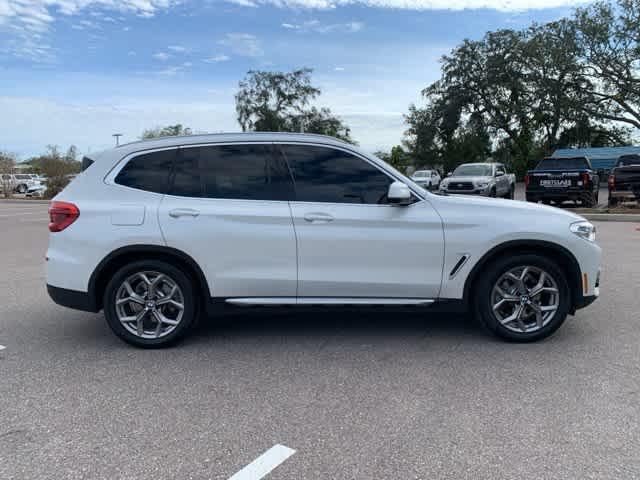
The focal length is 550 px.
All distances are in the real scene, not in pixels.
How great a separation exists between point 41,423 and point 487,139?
5056 cm

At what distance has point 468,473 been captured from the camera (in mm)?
2715

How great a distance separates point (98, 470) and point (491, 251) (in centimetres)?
329

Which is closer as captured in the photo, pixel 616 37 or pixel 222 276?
pixel 222 276

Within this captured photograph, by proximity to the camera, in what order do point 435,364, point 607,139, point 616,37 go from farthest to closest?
point 607,139 → point 616,37 → point 435,364

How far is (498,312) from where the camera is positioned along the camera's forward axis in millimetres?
4652

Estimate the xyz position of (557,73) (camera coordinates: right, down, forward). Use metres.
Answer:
(19.17, -13.44, 44.31)

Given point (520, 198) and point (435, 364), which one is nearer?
point (435, 364)

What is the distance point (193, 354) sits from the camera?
14.8ft

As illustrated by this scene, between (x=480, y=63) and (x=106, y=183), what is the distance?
49671mm

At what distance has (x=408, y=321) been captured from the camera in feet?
17.7

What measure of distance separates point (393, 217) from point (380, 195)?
223 millimetres

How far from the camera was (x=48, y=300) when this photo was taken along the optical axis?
6.46 meters

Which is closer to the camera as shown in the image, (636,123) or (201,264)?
(201,264)

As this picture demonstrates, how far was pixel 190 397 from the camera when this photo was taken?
3.66 m

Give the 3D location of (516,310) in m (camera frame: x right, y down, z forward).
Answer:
(1.66, 0.60, 4.64)

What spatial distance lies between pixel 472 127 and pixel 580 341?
157ft

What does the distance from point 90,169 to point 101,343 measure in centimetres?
153

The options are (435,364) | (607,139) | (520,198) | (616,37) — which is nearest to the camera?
(435,364)

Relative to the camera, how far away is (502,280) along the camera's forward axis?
15.2 ft

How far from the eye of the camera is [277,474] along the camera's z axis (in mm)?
2713

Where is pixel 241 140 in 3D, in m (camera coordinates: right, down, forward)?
(-0.68, -0.86, 4.75)

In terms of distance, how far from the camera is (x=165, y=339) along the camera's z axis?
15.1ft
